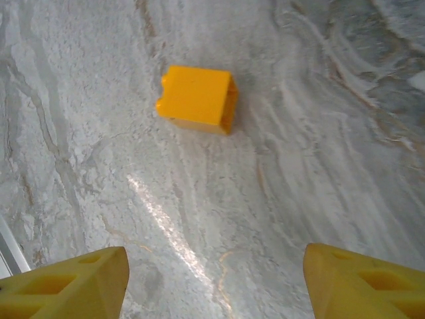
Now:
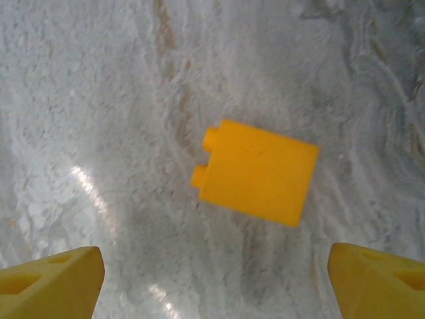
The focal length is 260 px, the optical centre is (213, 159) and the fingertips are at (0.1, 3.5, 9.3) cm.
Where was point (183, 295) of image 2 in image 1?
[168, 199]
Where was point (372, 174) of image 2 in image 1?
[299, 98]
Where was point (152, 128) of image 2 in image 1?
[143, 89]
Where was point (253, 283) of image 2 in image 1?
[215, 187]
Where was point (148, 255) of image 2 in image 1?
[144, 173]
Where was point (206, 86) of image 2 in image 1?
[176, 56]
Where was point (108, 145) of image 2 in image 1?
[118, 104]
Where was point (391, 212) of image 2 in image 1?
[317, 125]
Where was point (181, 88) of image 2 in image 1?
[160, 61]
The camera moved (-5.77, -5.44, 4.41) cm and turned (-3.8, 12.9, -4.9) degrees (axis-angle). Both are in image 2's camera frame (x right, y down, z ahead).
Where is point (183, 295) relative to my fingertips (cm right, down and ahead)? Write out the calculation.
In image 1: (168, 199)
Lens distortion: small
Without the rotation = (168, 199) rotated by (3.8, -12.9, 4.9) degrees = (102, 177)
Parallax in y = 177 − 295 = -118 px
Pixels from centre = 177 − 159 = 18 px
Depth = (focal length × move down − pixels from centre × move ahead) / parallax = (260 × (-5.44) − 18 × 4.41) / (-118) = (-1414.4 − 79.38) / (-118) = -1493.78 / (-118) = 12.7 cm
Right of the camera = (x − centre x) × depth / focal length = (183 − 213) × 12.7 / 260 = -1.5 cm
Down from the camera = (y − centre y) × depth / focal length = (295 − 159) × 12.7 / 260 = 6.6 cm
Offset = (right, down, depth) − fingertips = (-1.5, 6.6, 12.7) − (0.1, 3.5, 9.3) = (-1.6, 3.1, 3.4) cm
Between the fingers? no
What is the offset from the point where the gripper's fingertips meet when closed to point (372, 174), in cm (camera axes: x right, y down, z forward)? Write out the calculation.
In image 1: (299, 98)
Lens distortion: small
Without the rotation = (299, 98) rotated by (3.8, -12.9, 4.9) degrees = (244, 88)
Parallax in x = 244 − 372 = -128 px
Pixels from centre = 244 − 213 = 31 px
Depth = (focal length × move right − pixels from centre × move ahead) / parallax = (260 × (-5.77) − 31 × 4.41) / (-128) = (-1500.2 − 136.71) / (-128) = -1636.91 / (-128) = 12.8 cm
Right of the camera = (x − centre x) × depth / focal length = (372 − 213) × 12.8 / 260 = 7.8 cm
Down from the camera = (y − centre y) × depth / focal length = (174 − 159) × 12.8 / 260 = 0.7 cm
Offset = (right, down, depth) − fingertips = (7.8, 0.7, 12.8) − (0.1, 3.5, 9.3) = (7.7, -2.8, 3.5) cm
Between the fingers? no
